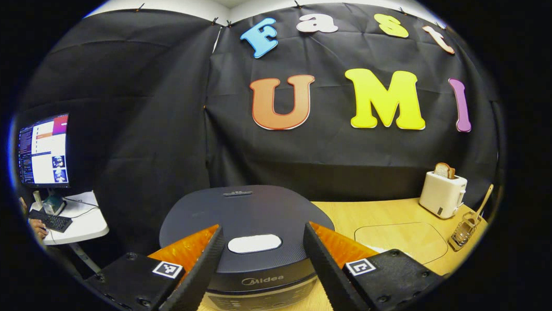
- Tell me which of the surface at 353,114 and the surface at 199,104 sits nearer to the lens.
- The surface at 353,114, by the look of it.
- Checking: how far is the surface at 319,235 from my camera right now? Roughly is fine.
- It's 115 mm away.
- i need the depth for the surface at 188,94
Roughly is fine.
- 788 mm, roughly.
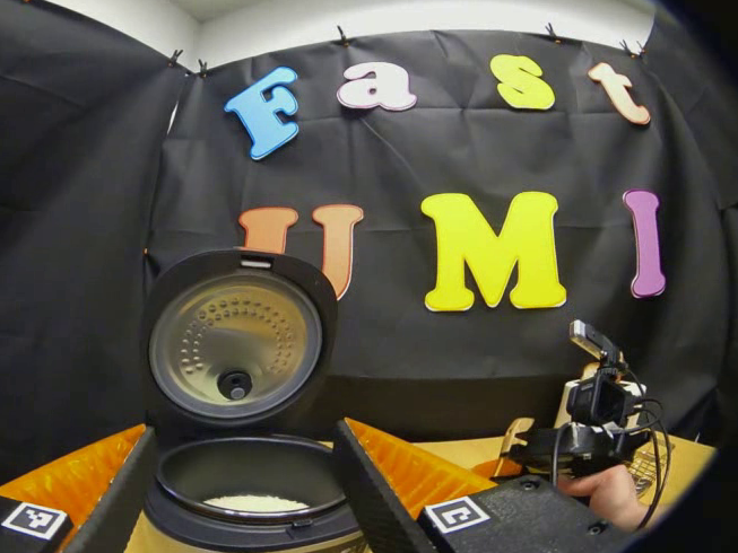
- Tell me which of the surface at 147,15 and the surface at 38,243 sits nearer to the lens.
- The surface at 38,243, by the look of it.
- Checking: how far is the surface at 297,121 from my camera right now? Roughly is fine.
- It's 965 mm away.
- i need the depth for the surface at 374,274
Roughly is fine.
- 843 mm, roughly.
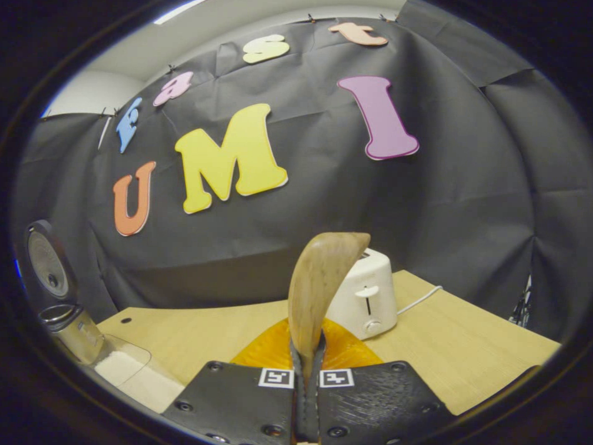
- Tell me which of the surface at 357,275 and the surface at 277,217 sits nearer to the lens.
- The surface at 357,275, by the look of it.
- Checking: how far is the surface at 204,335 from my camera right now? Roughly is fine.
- It's 402 mm away.
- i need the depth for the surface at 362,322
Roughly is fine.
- 282 mm, roughly.
